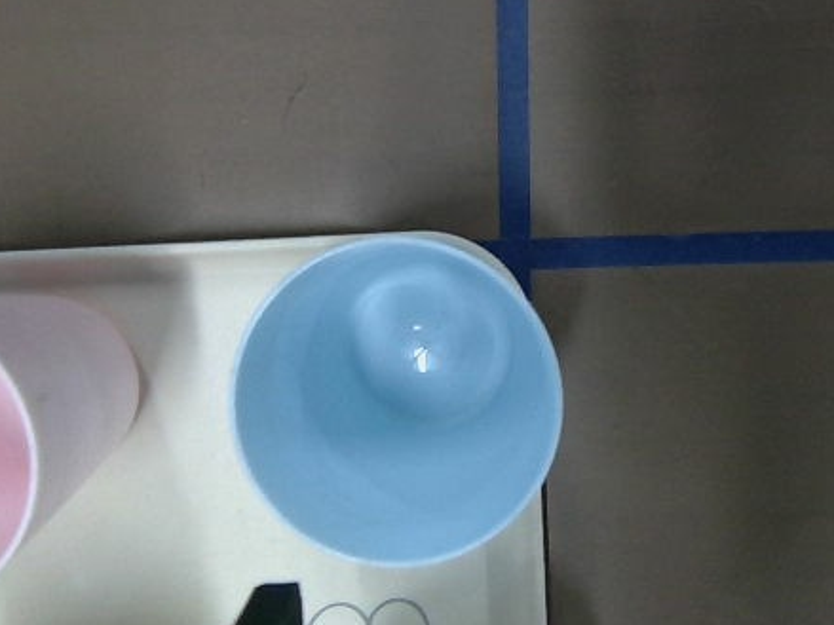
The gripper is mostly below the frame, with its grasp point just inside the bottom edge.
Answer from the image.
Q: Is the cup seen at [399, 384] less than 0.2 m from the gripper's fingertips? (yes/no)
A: yes
